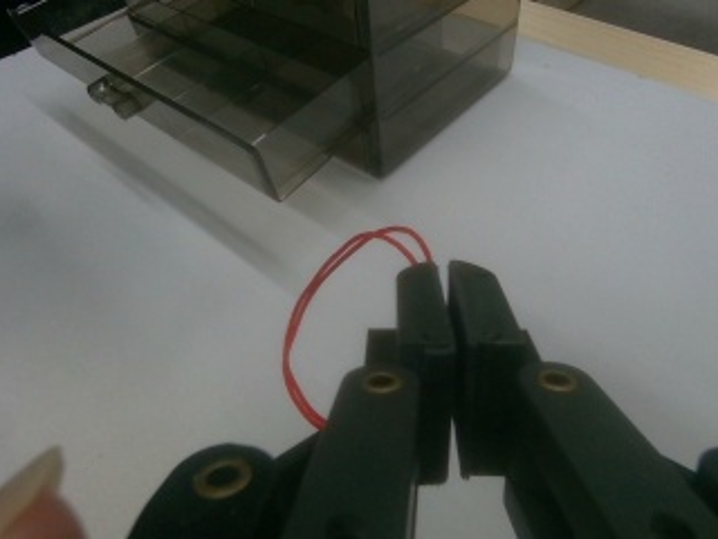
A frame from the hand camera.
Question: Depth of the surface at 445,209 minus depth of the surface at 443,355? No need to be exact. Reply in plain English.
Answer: Depth difference is 175 millimetres.

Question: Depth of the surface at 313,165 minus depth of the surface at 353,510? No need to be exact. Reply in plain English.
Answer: Depth difference is 175 millimetres.

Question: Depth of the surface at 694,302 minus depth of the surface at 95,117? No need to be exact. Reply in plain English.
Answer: Depth difference is -140 millimetres.

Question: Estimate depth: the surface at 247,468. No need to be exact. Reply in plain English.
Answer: Its depth is about 61 millimetres.

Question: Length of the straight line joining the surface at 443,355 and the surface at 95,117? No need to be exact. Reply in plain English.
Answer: Roughly 346 millimetres.

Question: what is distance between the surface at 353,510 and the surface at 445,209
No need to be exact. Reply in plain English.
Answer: Around 214 millimetres, point to point.

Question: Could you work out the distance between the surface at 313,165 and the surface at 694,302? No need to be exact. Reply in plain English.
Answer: Approximately 180 millimetres.

